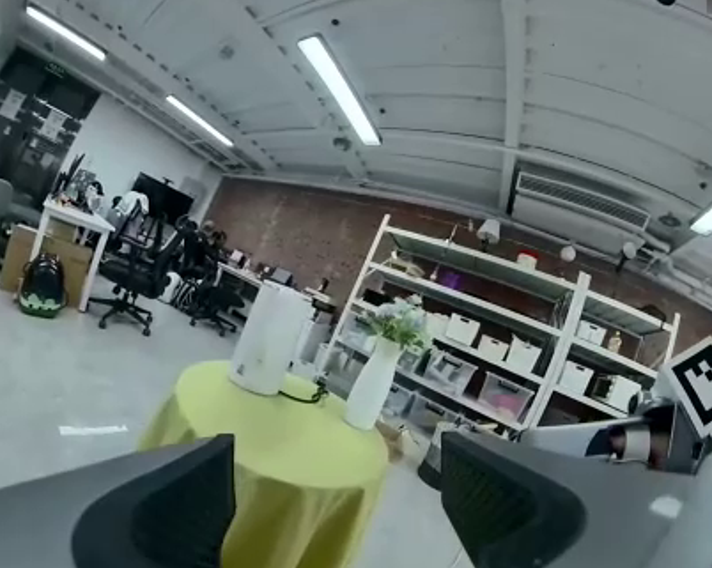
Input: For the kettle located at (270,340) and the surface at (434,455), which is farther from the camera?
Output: The surface at (434,455)
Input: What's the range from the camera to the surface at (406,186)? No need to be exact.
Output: 367 cm
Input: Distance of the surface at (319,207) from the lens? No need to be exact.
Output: 408 cm
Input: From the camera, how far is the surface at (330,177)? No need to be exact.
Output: 408 cm
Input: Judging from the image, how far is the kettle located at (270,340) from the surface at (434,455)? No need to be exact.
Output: 167 cm
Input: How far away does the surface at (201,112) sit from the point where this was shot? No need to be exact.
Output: 326 cm
